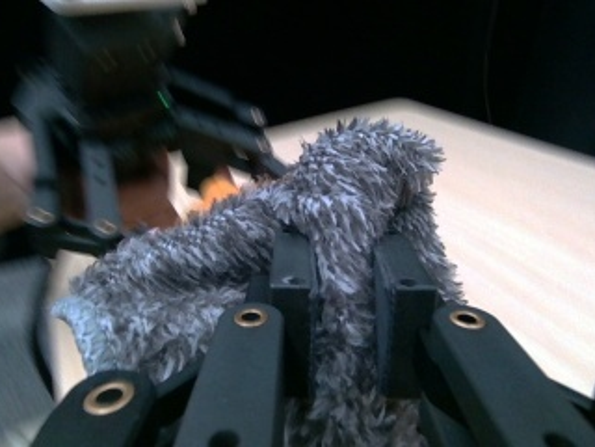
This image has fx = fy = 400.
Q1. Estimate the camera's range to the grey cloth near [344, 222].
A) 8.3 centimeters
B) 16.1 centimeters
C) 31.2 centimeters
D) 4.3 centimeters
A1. A) 8.3 centimeters

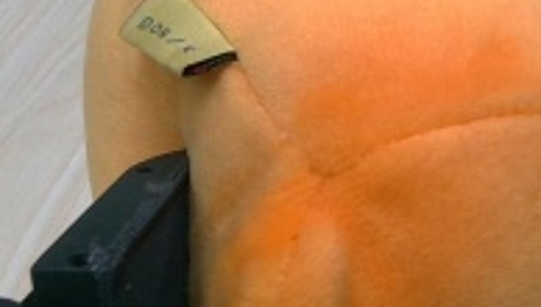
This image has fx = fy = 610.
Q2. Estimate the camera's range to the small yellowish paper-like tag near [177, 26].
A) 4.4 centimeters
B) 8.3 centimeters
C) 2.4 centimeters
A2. B) 8.3 centimeters

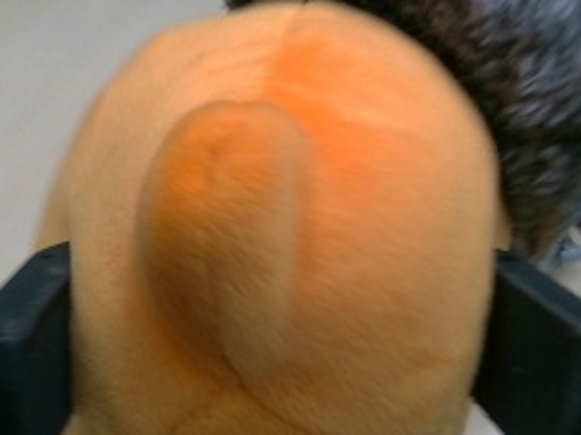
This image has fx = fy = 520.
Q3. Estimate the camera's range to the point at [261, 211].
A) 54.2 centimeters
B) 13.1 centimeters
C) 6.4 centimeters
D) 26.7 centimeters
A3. C) 6.4 centimeters

